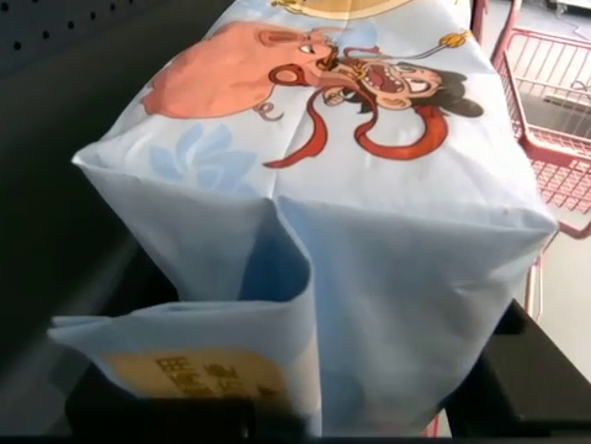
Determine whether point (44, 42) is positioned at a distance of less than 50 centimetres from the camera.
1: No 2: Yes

2

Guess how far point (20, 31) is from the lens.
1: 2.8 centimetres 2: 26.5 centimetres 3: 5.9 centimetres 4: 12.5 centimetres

2

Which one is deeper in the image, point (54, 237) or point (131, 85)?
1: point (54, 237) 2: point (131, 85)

2

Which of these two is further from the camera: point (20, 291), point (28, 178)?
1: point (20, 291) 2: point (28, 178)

2

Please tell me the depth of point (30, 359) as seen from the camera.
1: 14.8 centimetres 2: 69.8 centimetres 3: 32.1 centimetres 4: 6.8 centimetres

1

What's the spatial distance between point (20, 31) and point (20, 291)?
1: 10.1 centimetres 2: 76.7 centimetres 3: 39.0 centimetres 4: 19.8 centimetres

4

